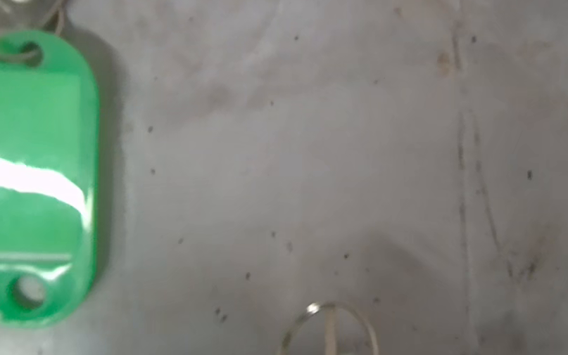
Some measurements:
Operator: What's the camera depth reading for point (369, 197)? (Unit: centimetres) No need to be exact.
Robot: About 10 centimeters
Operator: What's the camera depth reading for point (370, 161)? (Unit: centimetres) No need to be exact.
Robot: About 10 centimeters
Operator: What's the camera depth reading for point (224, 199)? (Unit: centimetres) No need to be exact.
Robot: About 10 centimeters
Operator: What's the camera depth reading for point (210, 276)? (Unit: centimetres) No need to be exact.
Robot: About 10 centimeters
